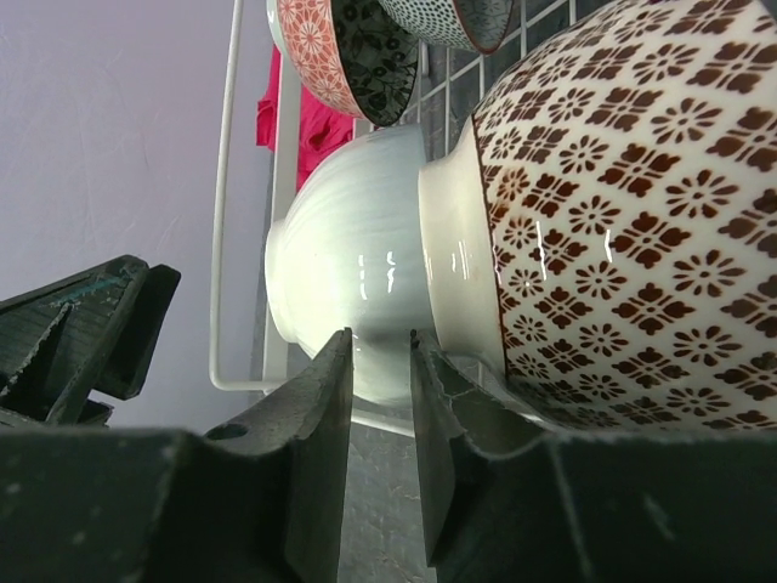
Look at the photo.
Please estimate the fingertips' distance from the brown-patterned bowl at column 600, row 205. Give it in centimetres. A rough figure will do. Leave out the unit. 9
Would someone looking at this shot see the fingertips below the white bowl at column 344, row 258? yes
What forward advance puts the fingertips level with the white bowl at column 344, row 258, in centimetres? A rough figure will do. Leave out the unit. 2
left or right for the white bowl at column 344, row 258 left
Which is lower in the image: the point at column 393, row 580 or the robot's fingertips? the point at column 393, row 580
